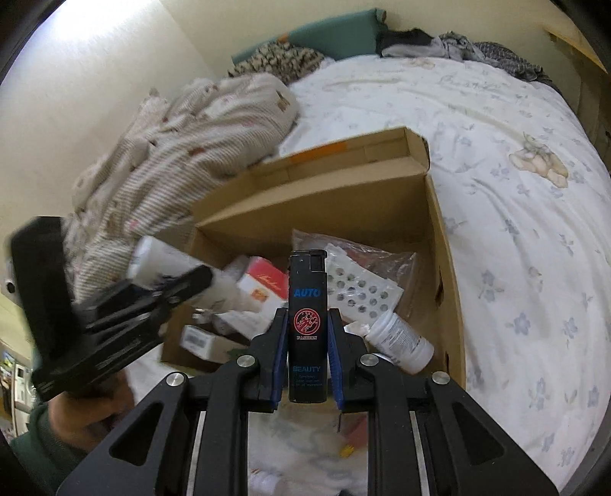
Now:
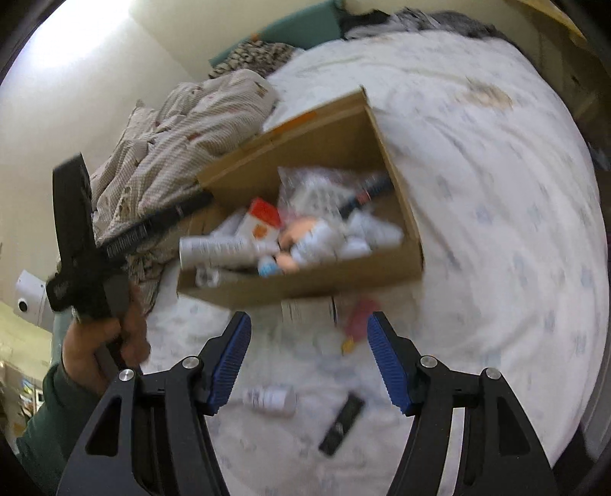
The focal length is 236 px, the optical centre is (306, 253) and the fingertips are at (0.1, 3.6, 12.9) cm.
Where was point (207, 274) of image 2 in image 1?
[196, 338]
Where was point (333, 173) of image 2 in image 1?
[361, 250]
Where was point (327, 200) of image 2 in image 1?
[345, 285]
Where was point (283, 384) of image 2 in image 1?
[274, 468]
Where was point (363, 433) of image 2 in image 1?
out of view
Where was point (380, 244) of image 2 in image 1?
[404, 360]
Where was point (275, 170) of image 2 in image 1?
[287, 229]
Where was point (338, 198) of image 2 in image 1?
[360, 286]
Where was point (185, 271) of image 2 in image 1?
[172, 332]
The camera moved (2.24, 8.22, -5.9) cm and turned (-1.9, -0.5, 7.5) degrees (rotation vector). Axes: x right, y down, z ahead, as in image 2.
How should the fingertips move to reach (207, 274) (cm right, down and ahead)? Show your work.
Match in image 1: (196, 338)
Lens distortion: too large to triangulate
Estimated depth ~ 28.0 cm
Right of the camera ~ -12.7 cm
Down from the camera ~ 2.7 cm
Offset = (right, down, depth) - fingertips = (-12.7, 2.7, 28.0) - (0.1, 3.6, 12.9) = (-12.8, -0.9, 15.1) cm
Between the fingers? no
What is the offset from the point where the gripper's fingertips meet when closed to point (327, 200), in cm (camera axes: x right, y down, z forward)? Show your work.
Match in image 1: (345, 285)
Lens distortion: small
With the camera's turn undone = (345, 285) rotated by (1.9, 0.5, -7.5) degrees = (350, 272)
Shift in y = 272 - 200 = 72 px
Pixels from centre = 272 - 253 = 19 px
Depth = (focal length * move down - pixels from centre * move ahead) / shift = (236 * 8.22 - 19 * (-5.9)) / 72 = (1939.92 - (-112.1)) / 72 = 2052.02 / 72 = 28.5 cm
Right of the camera ~ 2.5 cm
Down from the camera ~ -6.7 cm
Offset = (right, down, depth) - fingertips = (2.5, -6.7, 28.5) - (0.1, 3.6, 12.9) = (2.4, -10.3, 15.6) cm
Between the fingers? no
